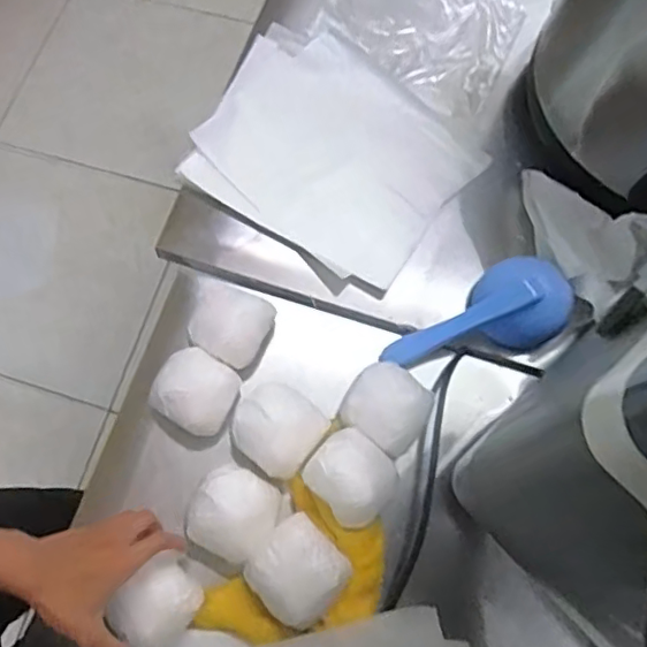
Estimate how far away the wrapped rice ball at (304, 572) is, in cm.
58.2
